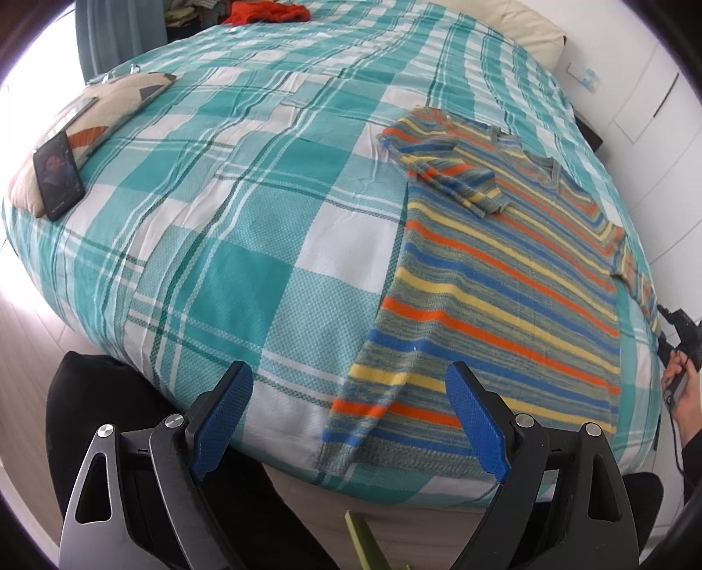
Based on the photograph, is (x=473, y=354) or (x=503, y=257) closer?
(x=473, y=354)

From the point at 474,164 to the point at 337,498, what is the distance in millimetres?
713

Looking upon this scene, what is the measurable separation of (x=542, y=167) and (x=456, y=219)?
0.280 metres

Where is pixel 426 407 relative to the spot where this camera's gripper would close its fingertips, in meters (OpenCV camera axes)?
(0.060, 0.055, 0.056)

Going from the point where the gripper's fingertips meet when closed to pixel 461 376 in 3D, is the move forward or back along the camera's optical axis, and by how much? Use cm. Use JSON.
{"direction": "back", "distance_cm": 3.2}

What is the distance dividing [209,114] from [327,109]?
0.177 m

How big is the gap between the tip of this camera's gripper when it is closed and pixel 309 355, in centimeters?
7.0

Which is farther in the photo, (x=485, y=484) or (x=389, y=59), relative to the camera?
(x=389, y=59)

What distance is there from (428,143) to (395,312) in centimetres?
22.6

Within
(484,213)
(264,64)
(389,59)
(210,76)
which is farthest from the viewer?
(389,59)

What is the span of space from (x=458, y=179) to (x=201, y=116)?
369 millimetres

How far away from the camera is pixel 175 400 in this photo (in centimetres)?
18.7

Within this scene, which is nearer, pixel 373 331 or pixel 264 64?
pixel 373 331

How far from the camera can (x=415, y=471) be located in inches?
7.33

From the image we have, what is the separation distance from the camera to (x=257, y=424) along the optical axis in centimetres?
18.8

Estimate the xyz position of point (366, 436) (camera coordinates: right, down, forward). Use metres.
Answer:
(0.014, 0.111, 0.184)

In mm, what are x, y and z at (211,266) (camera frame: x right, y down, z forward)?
(-114, -19, 205)

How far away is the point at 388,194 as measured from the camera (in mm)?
266

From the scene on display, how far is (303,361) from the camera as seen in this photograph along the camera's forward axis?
192 millimetres

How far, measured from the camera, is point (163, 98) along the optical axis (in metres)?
0.320

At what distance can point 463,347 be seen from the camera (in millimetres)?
203

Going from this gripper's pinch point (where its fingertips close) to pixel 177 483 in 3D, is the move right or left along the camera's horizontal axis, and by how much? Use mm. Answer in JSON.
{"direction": "left", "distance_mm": 41}

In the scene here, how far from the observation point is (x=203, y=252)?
20.9 centimetres

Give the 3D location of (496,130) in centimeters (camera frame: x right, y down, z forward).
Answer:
(26.3, -28.4, 36.5)

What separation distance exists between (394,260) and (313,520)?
0.639m

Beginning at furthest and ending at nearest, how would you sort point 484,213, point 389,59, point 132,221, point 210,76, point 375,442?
point 389,59
point 210,76
point 484,213
point 132,221
point 375,442

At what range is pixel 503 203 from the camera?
11.30 inches
